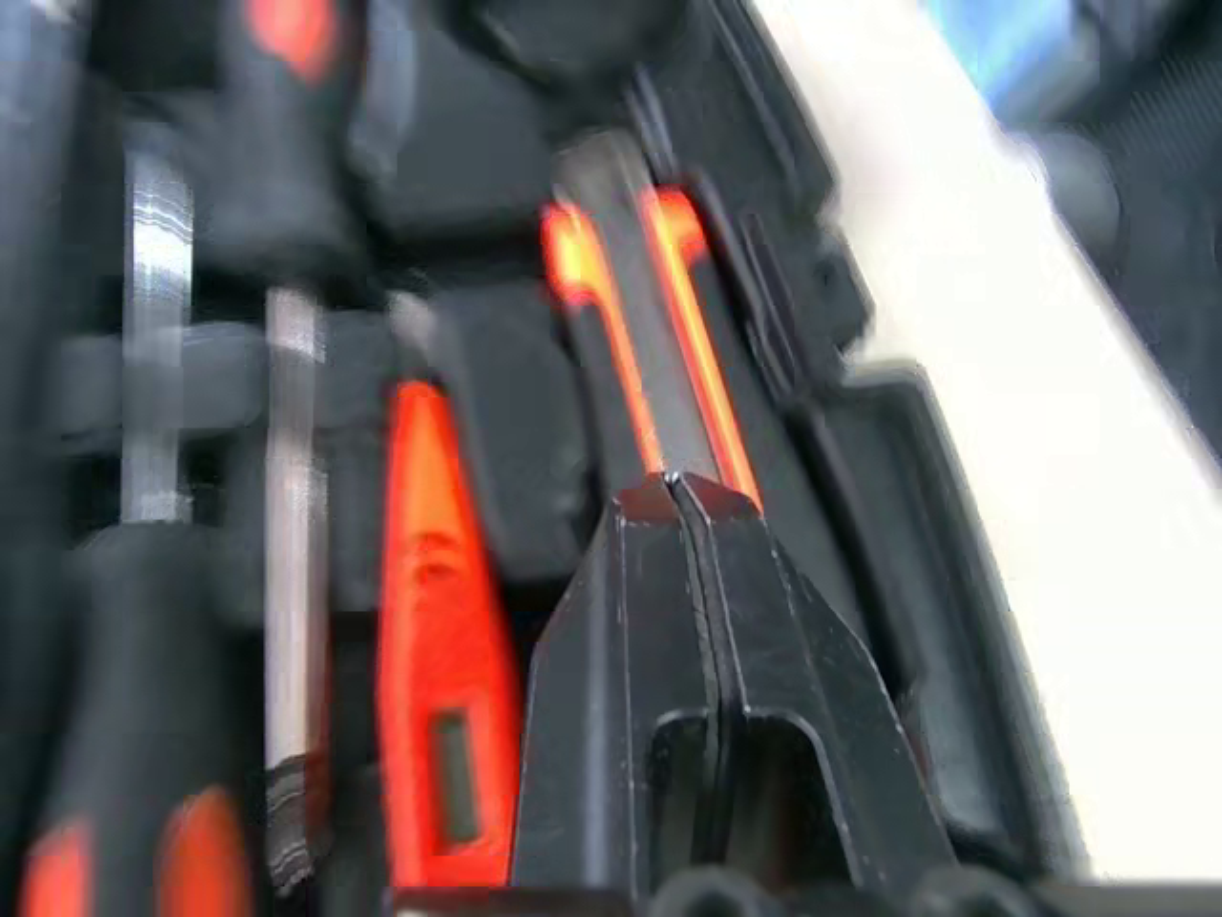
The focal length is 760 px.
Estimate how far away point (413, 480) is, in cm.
11.4
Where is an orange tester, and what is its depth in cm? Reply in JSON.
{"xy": [430, 614], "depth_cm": 10.6}
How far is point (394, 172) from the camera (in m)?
0.139
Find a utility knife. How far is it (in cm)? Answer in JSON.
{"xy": [613, 287], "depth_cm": 13.0}
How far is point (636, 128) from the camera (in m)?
0.150
